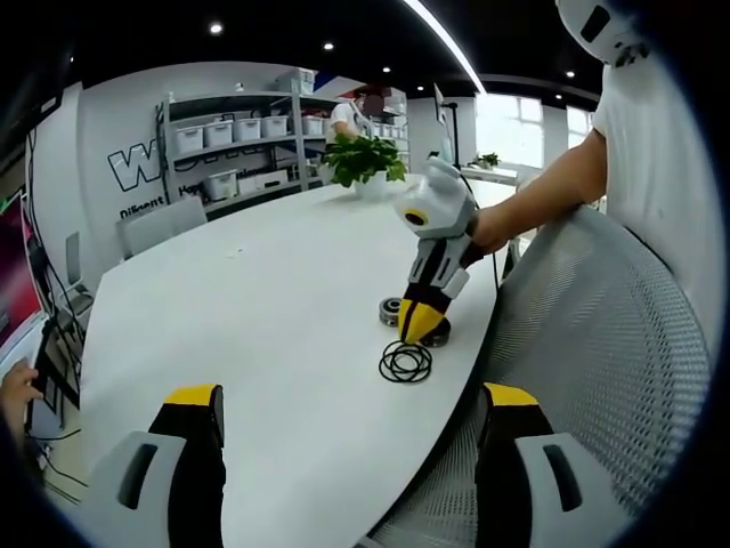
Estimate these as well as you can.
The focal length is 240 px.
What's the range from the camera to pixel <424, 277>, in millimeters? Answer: 275
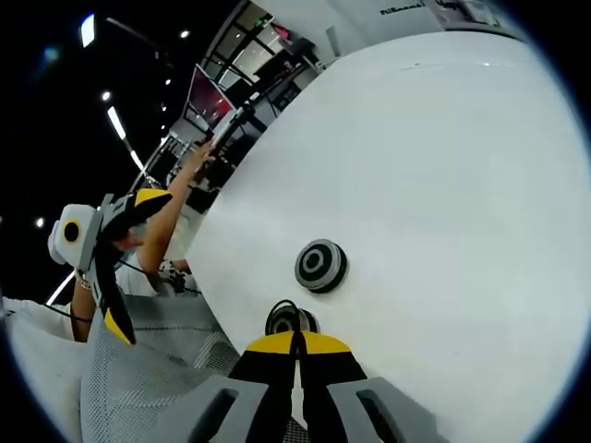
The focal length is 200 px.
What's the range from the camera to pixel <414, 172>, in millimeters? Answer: 149
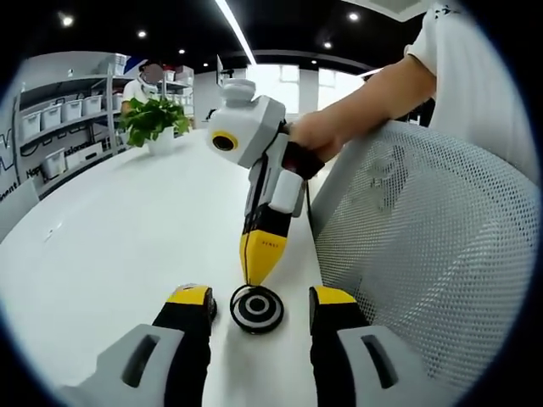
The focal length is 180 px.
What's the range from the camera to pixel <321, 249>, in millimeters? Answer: 249
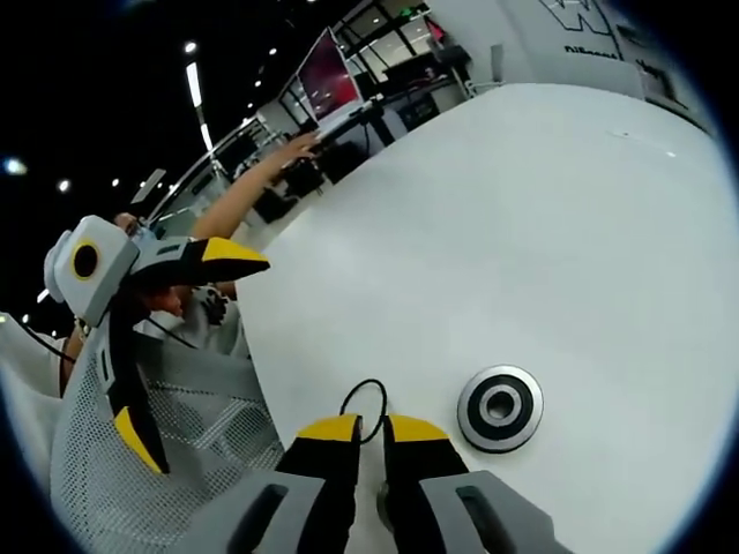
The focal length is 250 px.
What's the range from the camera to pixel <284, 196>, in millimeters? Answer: 3420
